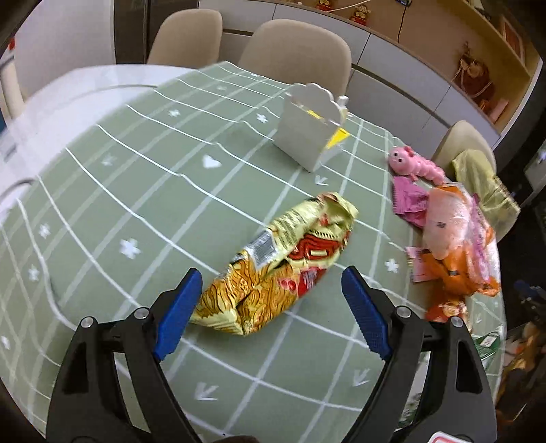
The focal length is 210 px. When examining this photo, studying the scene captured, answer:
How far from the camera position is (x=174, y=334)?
0.070 m

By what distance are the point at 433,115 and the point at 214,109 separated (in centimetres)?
99.1

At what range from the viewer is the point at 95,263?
0.353 ft

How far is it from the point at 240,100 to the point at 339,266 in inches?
9.46

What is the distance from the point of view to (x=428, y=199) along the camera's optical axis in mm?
181

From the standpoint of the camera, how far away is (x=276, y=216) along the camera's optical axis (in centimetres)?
16.2

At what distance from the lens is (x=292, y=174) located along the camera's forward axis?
0.191 metres

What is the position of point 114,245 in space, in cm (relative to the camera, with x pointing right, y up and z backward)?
(-11.3, -2.0, -11.9)

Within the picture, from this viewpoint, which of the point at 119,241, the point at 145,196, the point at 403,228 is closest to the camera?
the point at 119,241

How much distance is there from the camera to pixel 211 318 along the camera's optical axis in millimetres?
94

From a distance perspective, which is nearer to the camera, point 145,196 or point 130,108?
point 145,196

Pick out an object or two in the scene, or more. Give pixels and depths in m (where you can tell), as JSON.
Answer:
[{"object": "white paper box", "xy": [307, 130], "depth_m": 0.174}, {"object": "crumpled yellow snack bag", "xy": [273, 266], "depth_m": 0.118}, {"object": "pink wrapper", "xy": [410, 201], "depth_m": 0.197}, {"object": "pink toy caterpillar", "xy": [416, 164], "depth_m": 0.233}, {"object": "orange wrapper", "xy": [457, 245]}, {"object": "green checked tablecloth", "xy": [137, 191], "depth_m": 0.147}]

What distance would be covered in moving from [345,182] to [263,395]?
0.655 feet

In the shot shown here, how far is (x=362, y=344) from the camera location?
12.0 cm

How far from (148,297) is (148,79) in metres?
0.367

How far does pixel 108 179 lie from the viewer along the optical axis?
14.5 cm

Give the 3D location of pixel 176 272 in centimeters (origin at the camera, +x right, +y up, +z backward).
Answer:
(-6.2, -3.6, -12.3)

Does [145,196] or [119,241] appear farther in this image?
[145,196]
